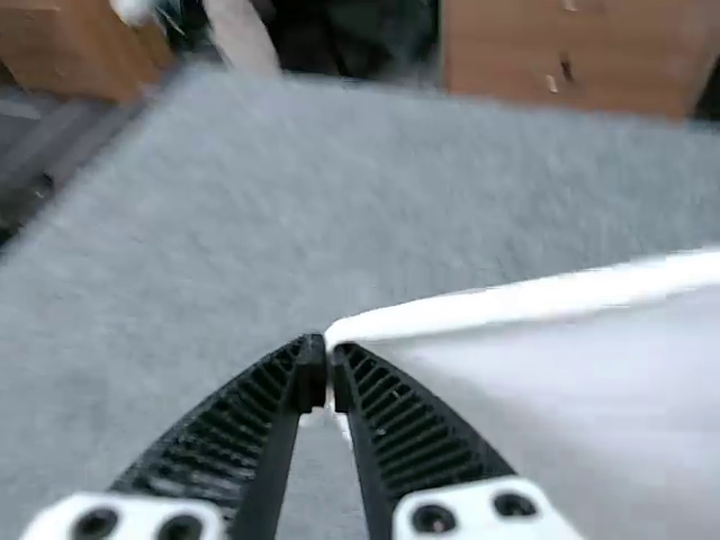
Camera-to-pixel 182,439 range?
Options: 3.6 in | 1.9 in
Answer: 3.6 in
How much distance separates the camera from pixel 709,54?
Options: 32.1 in | 83.5 in | 51.8 in
Answer: 32.1 in
7 in: is pixel 21,291 farther than that from the camera?
Options: Yes | No
Answer: Yes
